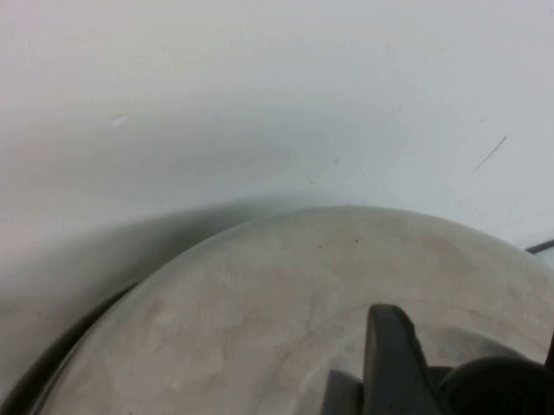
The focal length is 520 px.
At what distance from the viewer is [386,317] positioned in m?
0.104

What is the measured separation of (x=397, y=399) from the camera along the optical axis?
77 millimetres

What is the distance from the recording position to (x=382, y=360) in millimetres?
87

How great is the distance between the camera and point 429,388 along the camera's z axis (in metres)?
0.081

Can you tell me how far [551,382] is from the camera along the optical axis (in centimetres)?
11.3

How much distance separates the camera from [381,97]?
0.690 feet

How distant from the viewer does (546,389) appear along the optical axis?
11.5 centimetres
